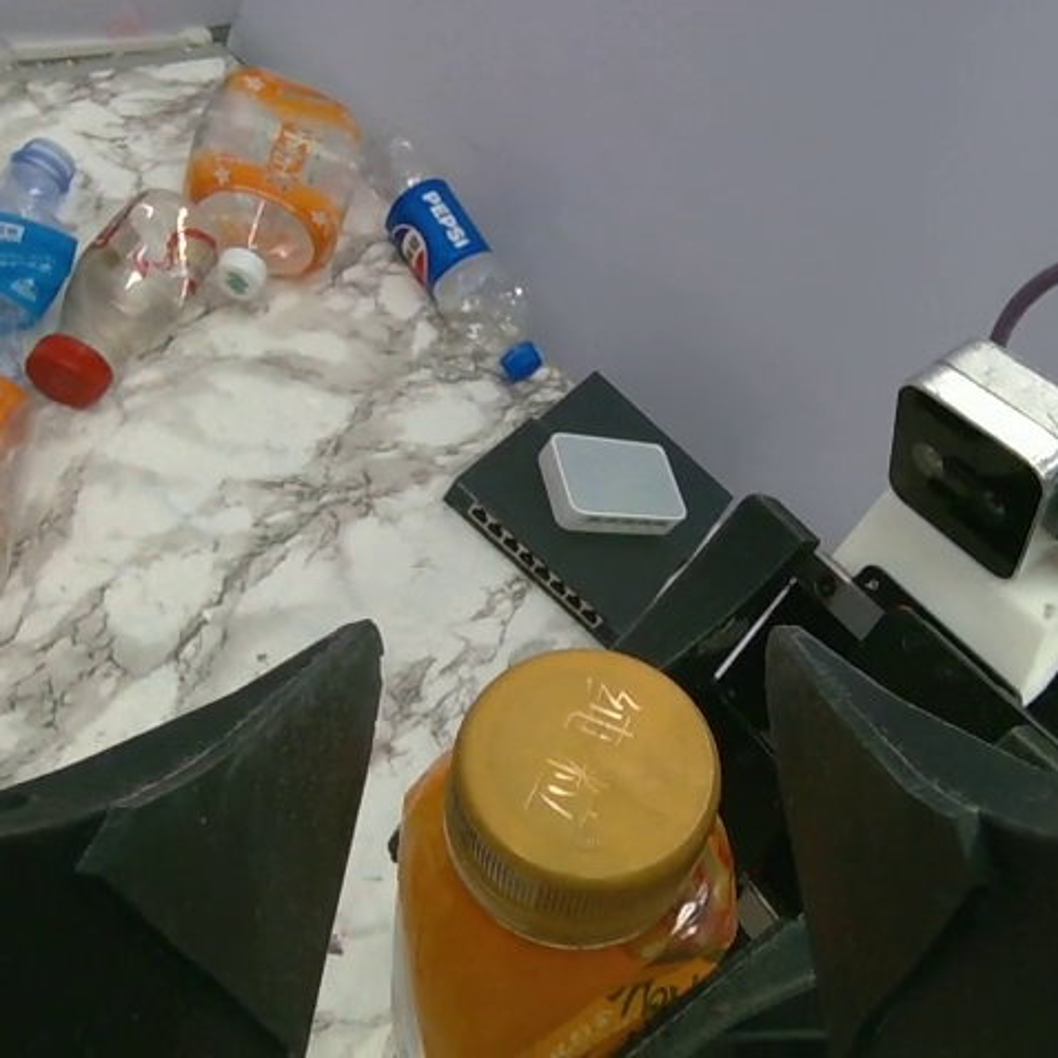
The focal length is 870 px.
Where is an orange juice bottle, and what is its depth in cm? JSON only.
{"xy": [566, 879], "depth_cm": 11.3}
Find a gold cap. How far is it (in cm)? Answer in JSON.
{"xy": [586, 770], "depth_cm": 12.3}
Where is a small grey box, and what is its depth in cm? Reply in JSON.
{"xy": [611, 486], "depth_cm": 63.1}
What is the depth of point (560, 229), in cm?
71.6
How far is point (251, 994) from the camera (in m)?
0.097
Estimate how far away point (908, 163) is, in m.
0.566
